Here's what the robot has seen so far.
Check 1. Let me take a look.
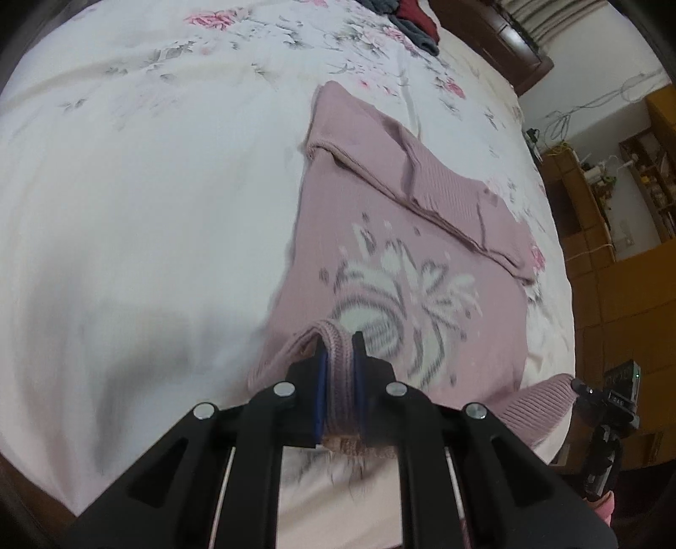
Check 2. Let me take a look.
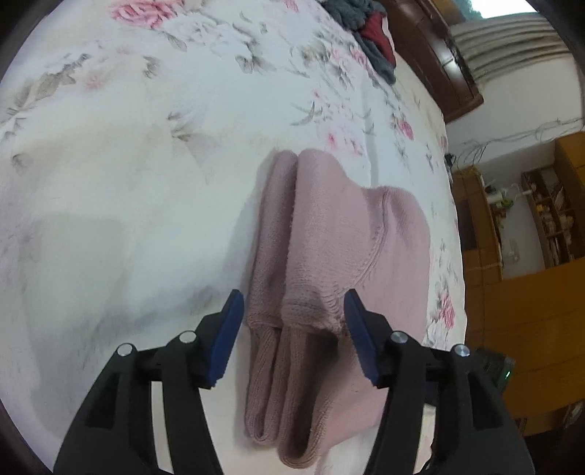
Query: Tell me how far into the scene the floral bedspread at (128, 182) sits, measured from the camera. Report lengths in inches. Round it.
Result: ~4 inches
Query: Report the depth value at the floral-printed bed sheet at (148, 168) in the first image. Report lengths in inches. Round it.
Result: ~7 inches
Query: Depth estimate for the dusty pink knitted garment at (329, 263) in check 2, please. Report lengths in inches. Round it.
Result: ~6 inches
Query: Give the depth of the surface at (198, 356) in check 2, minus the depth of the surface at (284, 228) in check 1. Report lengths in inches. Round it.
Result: -6 inches
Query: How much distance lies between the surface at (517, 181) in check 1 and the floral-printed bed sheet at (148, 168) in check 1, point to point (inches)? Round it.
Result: ~33 inches
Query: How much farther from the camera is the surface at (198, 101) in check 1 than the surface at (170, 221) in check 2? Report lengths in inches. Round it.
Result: 3 inches
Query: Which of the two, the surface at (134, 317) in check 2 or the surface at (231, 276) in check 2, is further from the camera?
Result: the surface at (231, 276) in check 2
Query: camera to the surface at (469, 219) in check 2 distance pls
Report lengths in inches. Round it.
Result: ~61 inches
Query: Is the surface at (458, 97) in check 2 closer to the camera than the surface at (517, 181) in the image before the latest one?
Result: no
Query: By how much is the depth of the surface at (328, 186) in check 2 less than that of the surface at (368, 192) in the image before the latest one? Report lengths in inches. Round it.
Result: 5 inches
